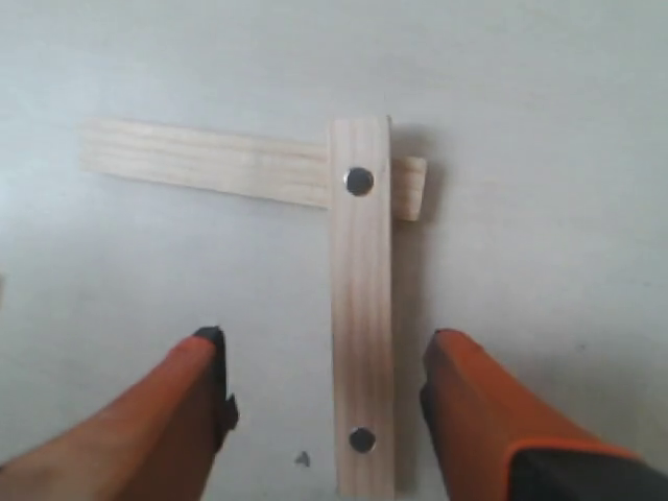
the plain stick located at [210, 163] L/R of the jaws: left
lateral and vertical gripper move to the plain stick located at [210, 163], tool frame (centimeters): 4 left; 4 up
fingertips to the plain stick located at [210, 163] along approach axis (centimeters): 6
